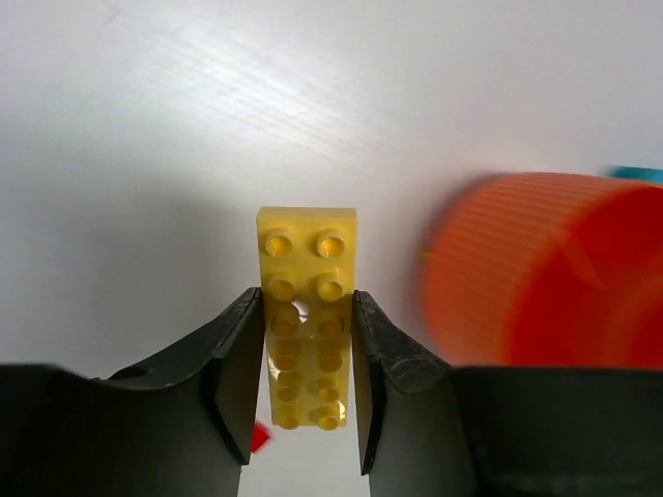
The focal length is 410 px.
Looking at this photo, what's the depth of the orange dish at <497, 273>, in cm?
The orange dish at <497, 273> sits about 20.6 cm away.
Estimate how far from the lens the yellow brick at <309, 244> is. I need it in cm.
Looks like 13.3 cm.
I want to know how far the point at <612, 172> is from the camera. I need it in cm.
About 30.8 cm from the camera.
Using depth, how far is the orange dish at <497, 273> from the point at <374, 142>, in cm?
Looks like 10.0 cm.
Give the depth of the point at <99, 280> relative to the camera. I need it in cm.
That's 20.8 cm.
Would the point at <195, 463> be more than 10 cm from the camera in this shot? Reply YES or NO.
NO
